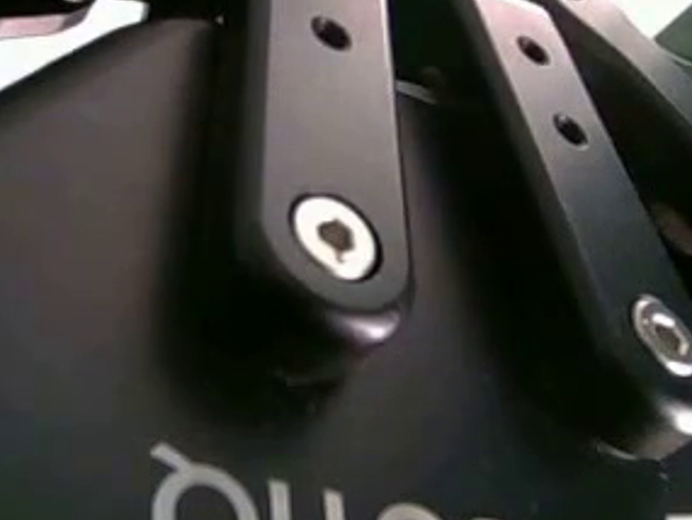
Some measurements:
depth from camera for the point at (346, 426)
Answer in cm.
7.4 centimeters
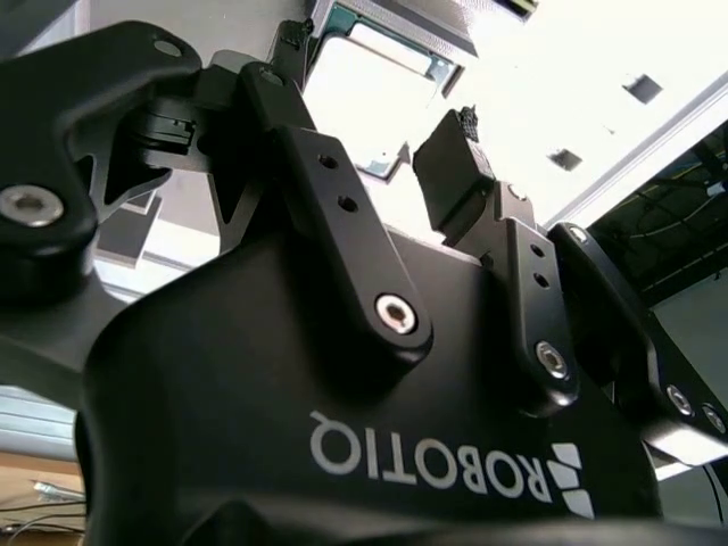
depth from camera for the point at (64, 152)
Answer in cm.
7.2 centimeters
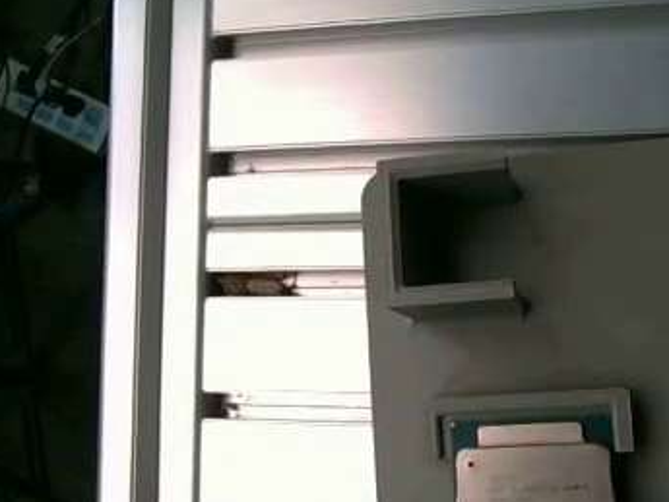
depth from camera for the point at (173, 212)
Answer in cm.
26.9 centimeters
